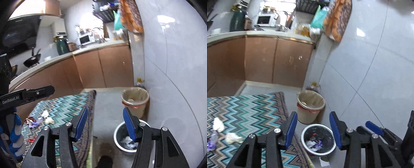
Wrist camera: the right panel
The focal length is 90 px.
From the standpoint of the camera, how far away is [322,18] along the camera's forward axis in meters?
0.692

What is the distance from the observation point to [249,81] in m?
1.113

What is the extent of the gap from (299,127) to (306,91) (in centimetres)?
38.7

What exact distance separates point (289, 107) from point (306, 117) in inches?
12.08

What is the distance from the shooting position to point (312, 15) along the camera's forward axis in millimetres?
1254

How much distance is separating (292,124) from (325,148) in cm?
64.3

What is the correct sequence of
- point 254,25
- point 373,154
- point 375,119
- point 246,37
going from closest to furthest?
point 373,154 < point 375,119 < point 246,37 < point 254,25

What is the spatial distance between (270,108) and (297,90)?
96.2 cm

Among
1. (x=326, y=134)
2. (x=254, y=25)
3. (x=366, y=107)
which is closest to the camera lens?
(x=366, y=107)

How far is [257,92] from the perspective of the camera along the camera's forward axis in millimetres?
1076

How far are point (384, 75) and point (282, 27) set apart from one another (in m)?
1.495

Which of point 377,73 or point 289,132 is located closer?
point 289,132

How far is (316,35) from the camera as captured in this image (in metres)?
0.843

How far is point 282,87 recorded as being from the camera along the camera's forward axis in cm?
126.5

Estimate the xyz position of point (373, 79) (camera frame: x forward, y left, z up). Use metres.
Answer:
(0.368, -0.318, 0.027)

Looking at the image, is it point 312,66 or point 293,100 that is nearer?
point 312,66

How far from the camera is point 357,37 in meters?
0.508

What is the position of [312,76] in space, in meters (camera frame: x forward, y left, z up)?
(1.059, -0.022, 0.087)

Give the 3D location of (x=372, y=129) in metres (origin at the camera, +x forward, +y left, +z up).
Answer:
(0.163, -0.158, -0.114)

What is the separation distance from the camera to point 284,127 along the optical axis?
0.082 metres

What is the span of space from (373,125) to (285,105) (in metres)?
0.385

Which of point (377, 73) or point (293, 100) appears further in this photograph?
point (293, 100)

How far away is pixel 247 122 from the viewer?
0.270 m
